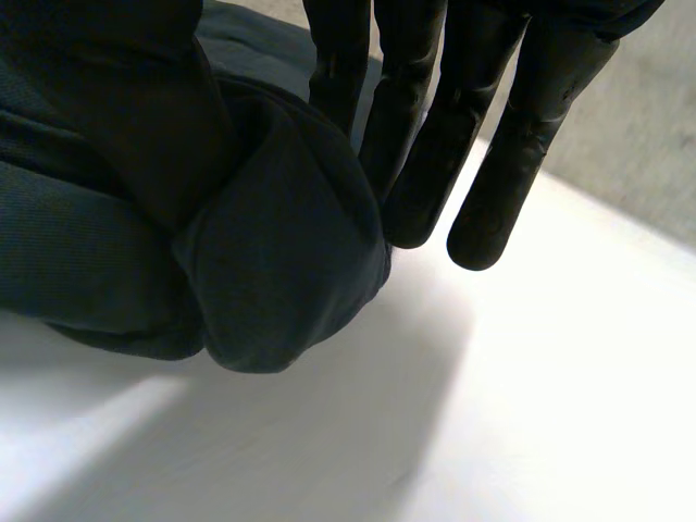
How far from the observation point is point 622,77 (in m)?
0.509

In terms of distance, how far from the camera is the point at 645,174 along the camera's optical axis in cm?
53.0

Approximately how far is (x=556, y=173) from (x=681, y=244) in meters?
0.174

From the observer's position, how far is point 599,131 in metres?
0.538

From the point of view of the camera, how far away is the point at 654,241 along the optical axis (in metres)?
0.494

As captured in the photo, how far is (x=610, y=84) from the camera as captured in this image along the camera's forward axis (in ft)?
1.693

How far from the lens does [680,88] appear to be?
0.488 meters

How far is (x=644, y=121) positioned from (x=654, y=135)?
0.021 m

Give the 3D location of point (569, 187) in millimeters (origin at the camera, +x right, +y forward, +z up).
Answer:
(297, 561, 92)

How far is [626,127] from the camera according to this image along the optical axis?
1.717 ft

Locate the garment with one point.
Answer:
(273, 262)

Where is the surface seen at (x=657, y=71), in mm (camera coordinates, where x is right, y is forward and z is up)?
(364, 492, 216)

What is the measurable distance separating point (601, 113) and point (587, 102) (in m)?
0.022

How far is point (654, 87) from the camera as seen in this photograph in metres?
0.498
